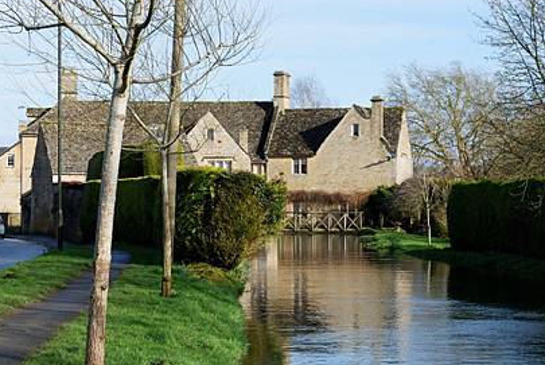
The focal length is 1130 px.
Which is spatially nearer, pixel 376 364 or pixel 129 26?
pixel 129 26

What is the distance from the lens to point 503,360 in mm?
18629

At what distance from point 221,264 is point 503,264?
13414 millimetres

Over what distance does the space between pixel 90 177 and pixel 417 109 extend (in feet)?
99.0

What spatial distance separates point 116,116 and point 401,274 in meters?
29.3

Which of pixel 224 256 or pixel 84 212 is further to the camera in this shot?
pixel 84 212

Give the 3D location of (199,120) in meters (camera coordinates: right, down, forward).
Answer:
(-4.85, -4.13, 75.33)

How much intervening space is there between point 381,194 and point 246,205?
48.2m

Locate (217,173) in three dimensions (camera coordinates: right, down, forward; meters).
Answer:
(-1.49, -0.25, 30.38)

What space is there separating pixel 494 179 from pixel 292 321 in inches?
968

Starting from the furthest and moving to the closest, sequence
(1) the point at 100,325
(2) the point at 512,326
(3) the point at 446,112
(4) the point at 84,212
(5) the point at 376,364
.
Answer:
1. (3) the point at 446,112
2. (4) the point at 84,212
3. (2) the point at 512,326
4. (5) the point at 376,364
5. (1) the point at 100,325

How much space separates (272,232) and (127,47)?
71.0 feet

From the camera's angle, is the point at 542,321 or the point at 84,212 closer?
the point at 542,321

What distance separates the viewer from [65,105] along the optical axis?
6323 centimetres

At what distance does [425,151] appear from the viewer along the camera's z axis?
7795 centimetres

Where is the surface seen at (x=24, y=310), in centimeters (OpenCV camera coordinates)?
(-417, 215, 1888)

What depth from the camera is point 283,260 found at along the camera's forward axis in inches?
1803

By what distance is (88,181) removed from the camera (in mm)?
51799

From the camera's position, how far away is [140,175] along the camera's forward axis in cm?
4846

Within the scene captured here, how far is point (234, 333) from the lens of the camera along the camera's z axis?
20.0 metres

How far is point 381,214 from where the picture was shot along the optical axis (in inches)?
3058

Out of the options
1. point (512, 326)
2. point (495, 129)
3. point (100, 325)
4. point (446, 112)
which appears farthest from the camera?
point (446, 112)

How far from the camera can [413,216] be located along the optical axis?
234ft
